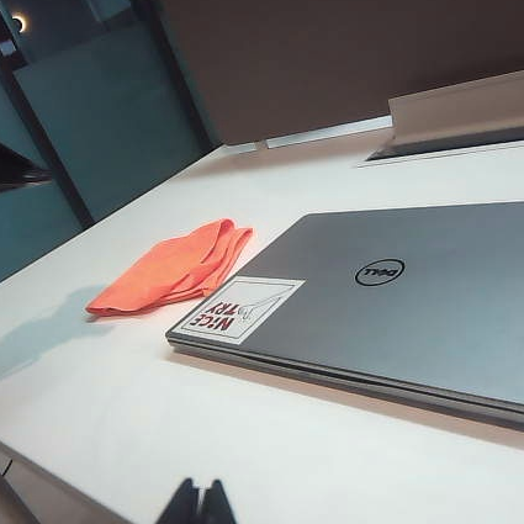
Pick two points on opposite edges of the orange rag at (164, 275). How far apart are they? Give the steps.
Real size ≈ 19.7 cm
Edges: (86, 305), (244, 245)
Size in pixels = sqrt((244 - 86)^2 + (305 - 245)^2) = 169 px
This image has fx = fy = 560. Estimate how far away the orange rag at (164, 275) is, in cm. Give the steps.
Distance = focal length * real size / size in pixels = 560 * 19.7 / 169 = 65.3 cm
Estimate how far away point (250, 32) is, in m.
0.94
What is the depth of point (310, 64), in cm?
90.9
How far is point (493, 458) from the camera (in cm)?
28.1
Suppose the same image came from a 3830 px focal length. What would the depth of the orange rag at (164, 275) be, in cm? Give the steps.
Distance = focal length * real size / size in pixels = 3830 * 19.7 / 169 = 446.5 cm
